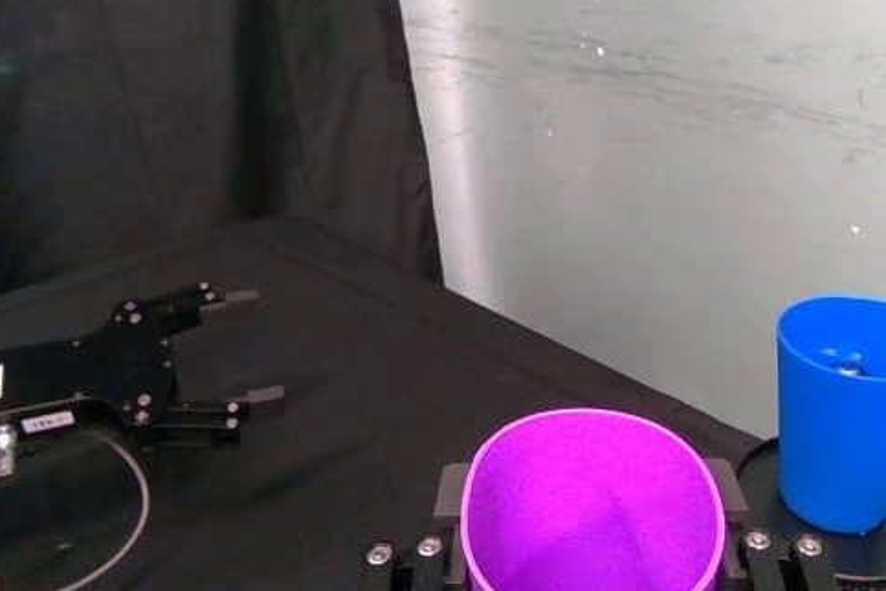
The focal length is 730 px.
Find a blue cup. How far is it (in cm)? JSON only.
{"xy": [841, 417], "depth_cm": 26.4}
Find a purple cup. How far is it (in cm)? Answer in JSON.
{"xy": [593, 518], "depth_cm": 17.1}
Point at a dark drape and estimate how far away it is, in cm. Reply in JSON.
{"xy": [177, 52], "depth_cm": 78.4}
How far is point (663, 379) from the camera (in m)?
0.96
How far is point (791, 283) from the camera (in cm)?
77.2
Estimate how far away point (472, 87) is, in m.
1.02
